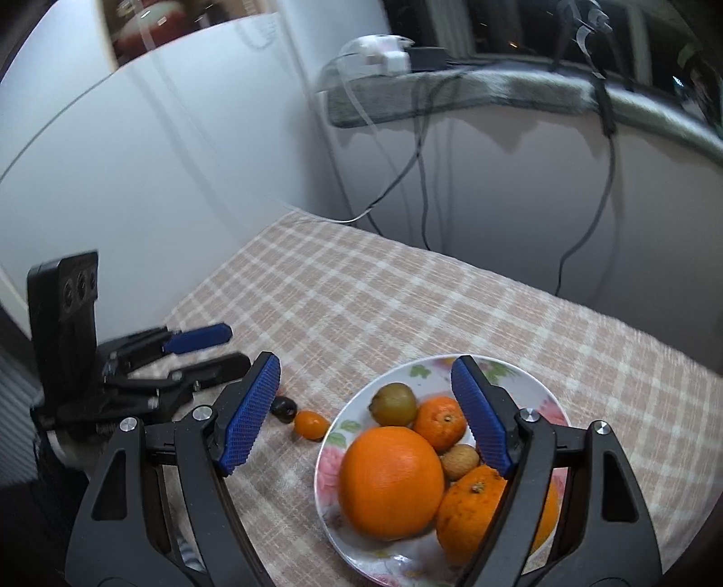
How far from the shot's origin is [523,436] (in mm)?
64

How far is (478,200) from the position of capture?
39.4cm

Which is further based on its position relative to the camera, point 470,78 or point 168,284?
point 168,284

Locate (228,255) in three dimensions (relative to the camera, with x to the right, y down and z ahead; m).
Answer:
(-0.239, -0.052, 0.453)

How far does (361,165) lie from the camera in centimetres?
50.8

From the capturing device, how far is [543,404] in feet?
0.497

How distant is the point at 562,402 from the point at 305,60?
630 millimetres

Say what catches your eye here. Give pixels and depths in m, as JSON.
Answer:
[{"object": "mandarin", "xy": [439, 422], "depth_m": 0.160}, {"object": "pale small fruit", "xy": [459, 460], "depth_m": 0.146}, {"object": "small orange fruit", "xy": [312, 425], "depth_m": 0.201}, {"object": "dark fruit", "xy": [284, 408], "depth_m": 0.217}, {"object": "greenish fruit", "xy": [394, 402], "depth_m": 0.169}, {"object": "plate", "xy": [433, 368], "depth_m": 0.198}]

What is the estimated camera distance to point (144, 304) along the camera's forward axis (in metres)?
0.351

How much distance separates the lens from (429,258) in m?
0.324

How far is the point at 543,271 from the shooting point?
0.385 metres

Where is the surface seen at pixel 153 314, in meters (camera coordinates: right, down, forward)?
(-0.351, 0.049, 0.369)

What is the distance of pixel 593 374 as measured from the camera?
0.567 ft

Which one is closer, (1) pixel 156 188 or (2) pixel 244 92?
(1) pixel 156 188

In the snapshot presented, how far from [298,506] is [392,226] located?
52.4 cm

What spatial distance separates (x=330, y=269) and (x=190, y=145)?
30.1 cm

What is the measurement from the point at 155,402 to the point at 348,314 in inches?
8.47

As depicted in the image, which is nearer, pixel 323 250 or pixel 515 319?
pixel 515 319
